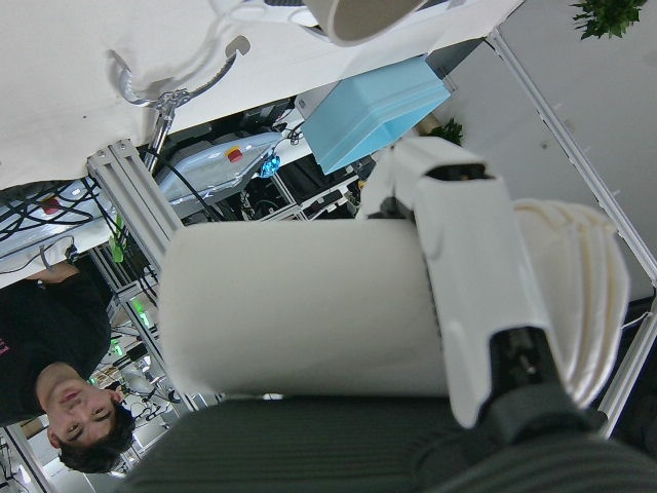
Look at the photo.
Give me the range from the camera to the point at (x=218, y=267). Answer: 10.7 centimeters.
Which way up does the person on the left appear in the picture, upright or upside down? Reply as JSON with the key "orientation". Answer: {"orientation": "upside down"}
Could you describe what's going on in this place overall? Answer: This looks like a workshop or robotics lab seen from a tilted, upside-down camera, with a soft-looking white object up close beside a white and black gripper part. Behind it are a white tabletop, a light blue bin, metal framing and lots of cables. A dark-haired person in a black top is visible on the left, and there is some green foliage near the top right.
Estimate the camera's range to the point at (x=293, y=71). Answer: 79.8 centimeters.
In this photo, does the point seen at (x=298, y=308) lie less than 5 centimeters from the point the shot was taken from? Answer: No.
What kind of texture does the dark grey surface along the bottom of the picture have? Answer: It is ribbed, with narrow parallel lines running along it.
